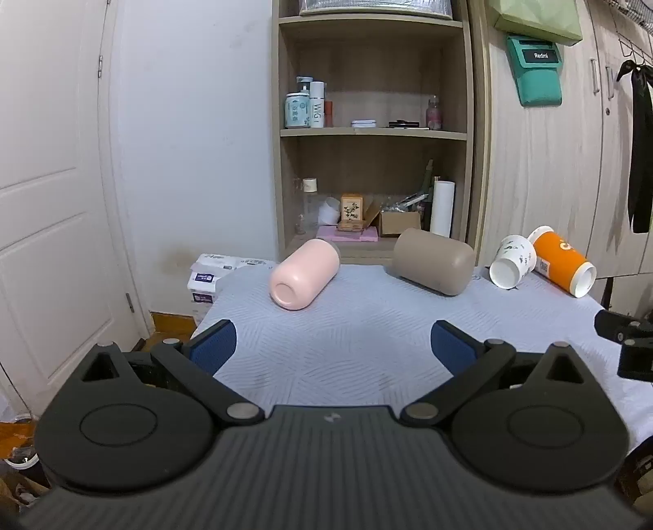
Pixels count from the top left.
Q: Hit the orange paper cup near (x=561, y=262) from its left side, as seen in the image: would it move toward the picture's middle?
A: no
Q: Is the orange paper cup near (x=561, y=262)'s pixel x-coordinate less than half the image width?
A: no
